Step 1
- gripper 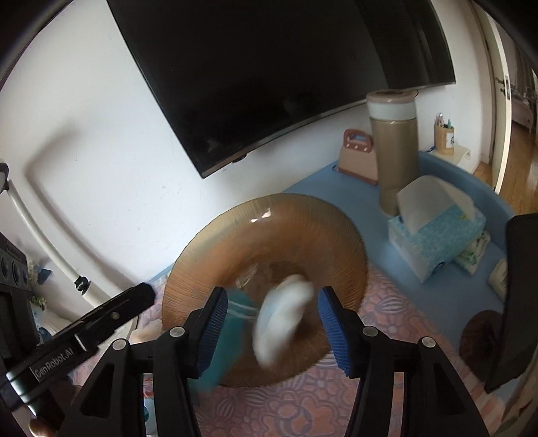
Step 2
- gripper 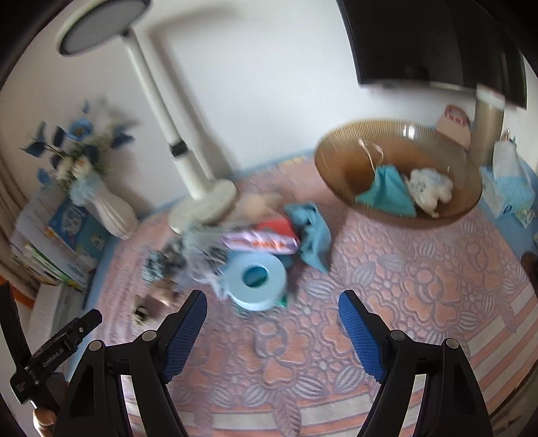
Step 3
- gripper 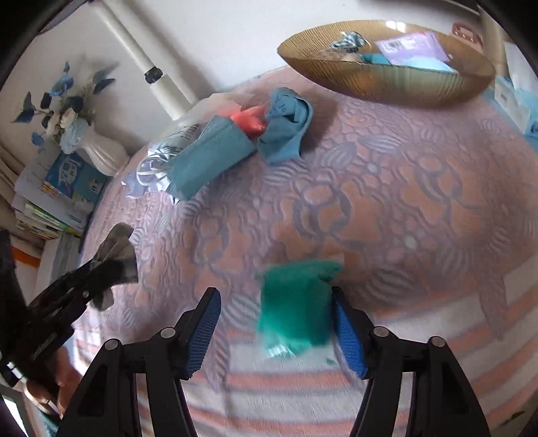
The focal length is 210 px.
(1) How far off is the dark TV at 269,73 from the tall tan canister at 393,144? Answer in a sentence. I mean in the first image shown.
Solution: It comes to 0.198 m.
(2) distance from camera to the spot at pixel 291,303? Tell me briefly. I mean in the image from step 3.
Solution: Maybe 0.098 m.
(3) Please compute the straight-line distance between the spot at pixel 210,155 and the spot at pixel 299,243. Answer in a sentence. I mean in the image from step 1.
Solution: That's roughly 0.186 m.
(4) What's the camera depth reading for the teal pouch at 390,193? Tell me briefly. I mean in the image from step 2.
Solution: Roughly 0.259 m from the viewpoint.
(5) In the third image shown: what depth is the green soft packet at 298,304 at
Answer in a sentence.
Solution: It's roughly 0.097 m from the lens.
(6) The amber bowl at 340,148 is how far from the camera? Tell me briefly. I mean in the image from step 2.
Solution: Approximately 0.327 m.
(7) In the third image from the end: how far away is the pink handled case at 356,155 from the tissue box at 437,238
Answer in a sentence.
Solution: My estimate is 0.245 m.
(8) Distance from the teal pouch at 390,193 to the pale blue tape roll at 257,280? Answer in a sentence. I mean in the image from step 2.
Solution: It comes to 0.220 m.
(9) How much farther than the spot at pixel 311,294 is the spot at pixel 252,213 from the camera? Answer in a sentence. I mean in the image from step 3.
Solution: It's 0.073 m deeper.
